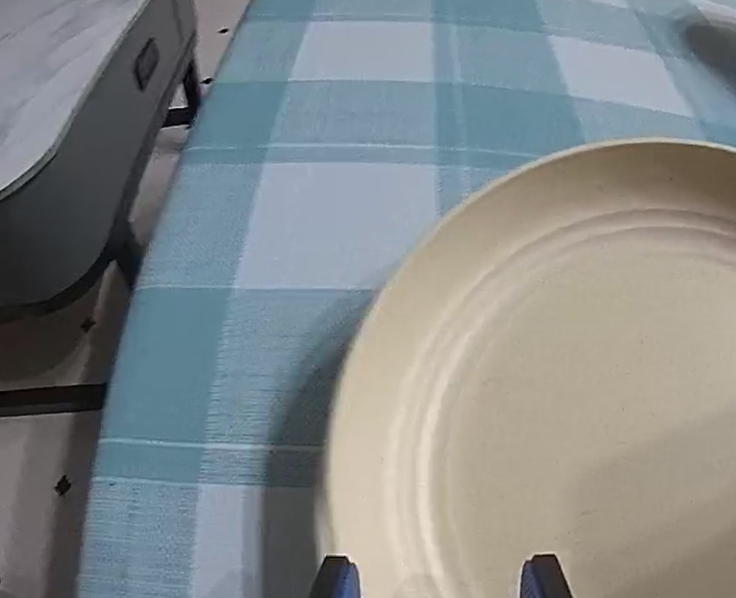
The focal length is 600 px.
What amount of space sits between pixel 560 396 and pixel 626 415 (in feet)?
0.062

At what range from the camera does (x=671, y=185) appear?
0.166m

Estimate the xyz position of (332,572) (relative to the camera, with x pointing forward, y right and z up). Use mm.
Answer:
(97, -7, -48)

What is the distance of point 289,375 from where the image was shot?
0.627ft

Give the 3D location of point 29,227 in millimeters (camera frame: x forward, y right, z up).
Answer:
(440, -281, 71)

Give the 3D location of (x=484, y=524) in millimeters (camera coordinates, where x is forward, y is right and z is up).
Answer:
(137, 28, -55)

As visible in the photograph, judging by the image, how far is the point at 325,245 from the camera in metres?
0.226

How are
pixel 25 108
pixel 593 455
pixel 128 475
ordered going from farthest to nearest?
pixel 25 108 > pixel 128 475 > pixel 593 455

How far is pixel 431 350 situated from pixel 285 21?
27.9cm

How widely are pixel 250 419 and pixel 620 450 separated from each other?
0.110 meters

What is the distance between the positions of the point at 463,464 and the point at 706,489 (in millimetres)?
66

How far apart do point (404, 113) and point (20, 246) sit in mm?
353

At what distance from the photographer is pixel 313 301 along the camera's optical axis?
0.209 metres

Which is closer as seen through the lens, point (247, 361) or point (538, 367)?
point (538, 367)

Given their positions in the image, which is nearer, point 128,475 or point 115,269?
point 128,475

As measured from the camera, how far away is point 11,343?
73.3cm

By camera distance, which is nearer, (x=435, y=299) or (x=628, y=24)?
(x=435, y=299)

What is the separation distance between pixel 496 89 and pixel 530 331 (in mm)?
184

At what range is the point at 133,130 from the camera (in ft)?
1.981

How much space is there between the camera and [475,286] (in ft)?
0.538

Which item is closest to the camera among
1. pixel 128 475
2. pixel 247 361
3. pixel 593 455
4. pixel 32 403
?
pixel 593 455

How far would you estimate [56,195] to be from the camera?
1.473ft

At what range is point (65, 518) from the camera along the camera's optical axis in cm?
58.3
